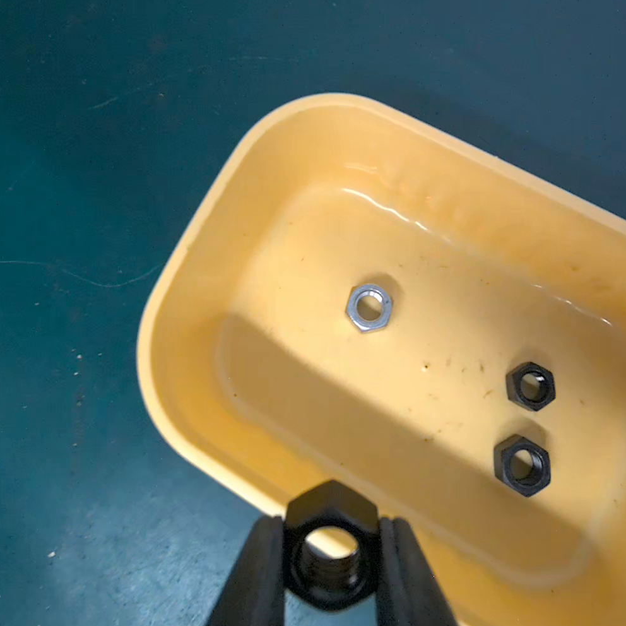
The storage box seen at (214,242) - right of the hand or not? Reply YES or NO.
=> NO
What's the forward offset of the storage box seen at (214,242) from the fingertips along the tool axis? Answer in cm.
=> 12.5 centimeters
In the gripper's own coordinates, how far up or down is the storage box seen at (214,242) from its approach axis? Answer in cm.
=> up: 2.4 centimeters
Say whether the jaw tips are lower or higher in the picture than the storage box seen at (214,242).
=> lower
